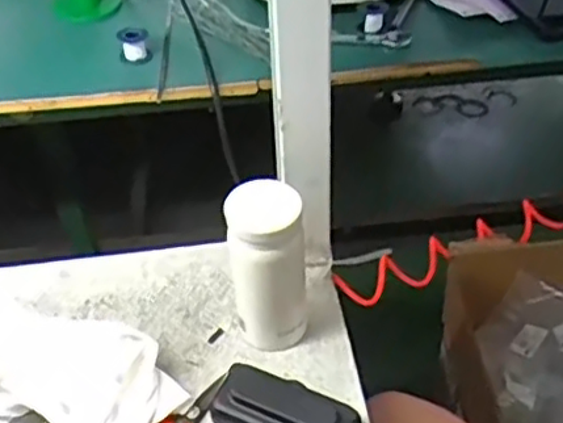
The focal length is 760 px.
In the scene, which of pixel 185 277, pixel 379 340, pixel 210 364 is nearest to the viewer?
pixel 210 364

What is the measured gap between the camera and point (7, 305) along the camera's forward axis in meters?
0.647

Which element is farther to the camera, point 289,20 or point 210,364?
point 210,364

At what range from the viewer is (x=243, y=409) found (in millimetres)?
546

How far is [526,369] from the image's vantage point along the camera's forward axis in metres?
1.196

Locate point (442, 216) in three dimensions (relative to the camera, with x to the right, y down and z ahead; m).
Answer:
(0.319, 0.009, 1.496)

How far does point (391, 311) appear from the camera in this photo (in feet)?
4.083

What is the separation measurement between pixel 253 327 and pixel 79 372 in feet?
0.443

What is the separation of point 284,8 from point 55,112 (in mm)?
244

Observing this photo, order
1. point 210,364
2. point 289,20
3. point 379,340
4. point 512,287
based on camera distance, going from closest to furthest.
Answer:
point 289,20 → point 210,364 → point 512,287 → point 379,340

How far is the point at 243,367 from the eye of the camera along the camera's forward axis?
0.582m

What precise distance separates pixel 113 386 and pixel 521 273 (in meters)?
0.767

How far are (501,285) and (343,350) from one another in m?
0.621

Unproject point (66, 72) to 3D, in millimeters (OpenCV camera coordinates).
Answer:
(-196, -126, 692)

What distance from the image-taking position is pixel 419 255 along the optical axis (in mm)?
1529

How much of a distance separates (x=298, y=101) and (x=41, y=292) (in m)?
0.288

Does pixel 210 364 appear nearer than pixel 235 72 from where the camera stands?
Yes

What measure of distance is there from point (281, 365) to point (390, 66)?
0.276 meters

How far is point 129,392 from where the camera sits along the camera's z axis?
21.82 inches

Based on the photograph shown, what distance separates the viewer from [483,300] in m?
1.161

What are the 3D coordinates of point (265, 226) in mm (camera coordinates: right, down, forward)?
(-11, 10, 525)

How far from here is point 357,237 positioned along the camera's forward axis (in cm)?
148.9

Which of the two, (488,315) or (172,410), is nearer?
(172,410)
